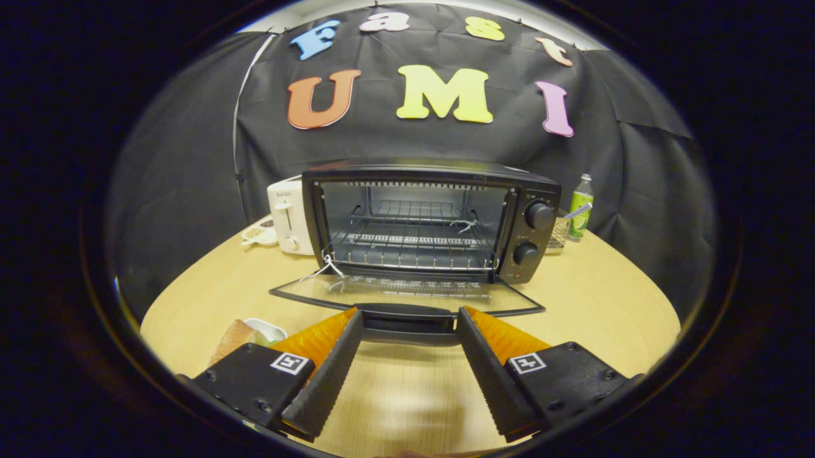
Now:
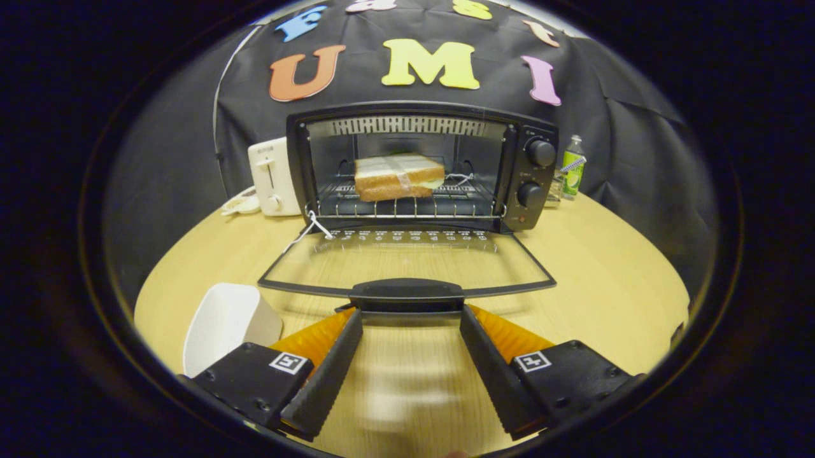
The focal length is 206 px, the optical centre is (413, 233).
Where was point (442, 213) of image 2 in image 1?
[441, 264]
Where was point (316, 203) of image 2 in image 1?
[330, 249]
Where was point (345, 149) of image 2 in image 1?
[359, 195]
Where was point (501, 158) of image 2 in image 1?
[501, 221]
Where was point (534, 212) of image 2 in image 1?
[529, 270]
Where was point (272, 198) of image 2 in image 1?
[289, 239]
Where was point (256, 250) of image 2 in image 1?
[274, 285]
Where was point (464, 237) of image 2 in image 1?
[460, 287]
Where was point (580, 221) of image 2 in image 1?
[580, 266]
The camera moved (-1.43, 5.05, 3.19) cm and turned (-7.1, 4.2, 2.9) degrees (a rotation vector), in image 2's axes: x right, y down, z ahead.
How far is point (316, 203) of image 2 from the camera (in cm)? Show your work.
In image 1: (330, 249)
Lens distortion: too large to triangulate
Depth ≈ 25.1 cm
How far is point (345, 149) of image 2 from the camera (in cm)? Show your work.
In image 1: (359, 195)
Lens distortion: too large to triangulate
Depth ≈ 34.1 cm
